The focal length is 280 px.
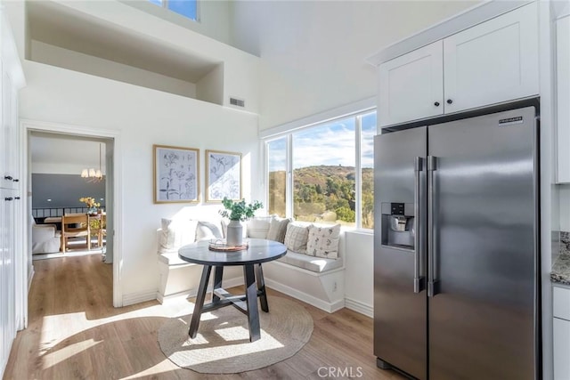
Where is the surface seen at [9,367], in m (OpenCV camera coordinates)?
(-2.08, 1.34, 2.15)

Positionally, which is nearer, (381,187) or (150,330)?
(381,187)

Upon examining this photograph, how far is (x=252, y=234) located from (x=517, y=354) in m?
3.24

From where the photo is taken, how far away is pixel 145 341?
2541 mm

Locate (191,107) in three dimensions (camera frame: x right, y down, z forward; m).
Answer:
(-1.31, -1.17, 4.02)

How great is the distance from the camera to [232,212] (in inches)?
114

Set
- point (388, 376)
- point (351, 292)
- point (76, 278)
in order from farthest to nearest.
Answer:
point (76, 278), point (351, 292), point (388, 376)

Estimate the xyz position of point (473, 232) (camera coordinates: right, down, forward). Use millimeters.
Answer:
(1123, 255, 1698)

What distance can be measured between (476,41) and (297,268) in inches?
106

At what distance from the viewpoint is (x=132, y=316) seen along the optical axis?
306 cm

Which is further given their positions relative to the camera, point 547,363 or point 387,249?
point 387,249

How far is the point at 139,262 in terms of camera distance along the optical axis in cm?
353

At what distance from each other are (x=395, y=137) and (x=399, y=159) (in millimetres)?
169

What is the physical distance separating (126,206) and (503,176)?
144 inches

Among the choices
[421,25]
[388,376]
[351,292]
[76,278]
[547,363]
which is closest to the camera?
[547,363]

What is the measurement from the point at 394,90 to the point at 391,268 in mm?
1368

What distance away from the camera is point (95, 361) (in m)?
2.24

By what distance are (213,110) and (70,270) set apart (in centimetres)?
357

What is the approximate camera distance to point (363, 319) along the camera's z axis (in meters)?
2.98

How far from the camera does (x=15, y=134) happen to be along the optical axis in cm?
259

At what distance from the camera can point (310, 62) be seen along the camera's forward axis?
377 cm

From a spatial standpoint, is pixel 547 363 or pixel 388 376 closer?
pixel 547 363

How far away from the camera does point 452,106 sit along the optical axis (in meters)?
1.91
